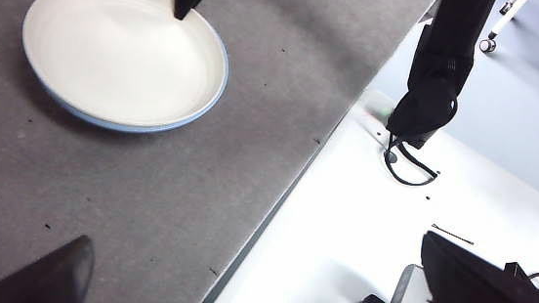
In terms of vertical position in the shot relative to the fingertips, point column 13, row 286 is further down.
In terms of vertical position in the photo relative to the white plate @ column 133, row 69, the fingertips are further down.
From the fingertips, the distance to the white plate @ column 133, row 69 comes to 17.3 inches.
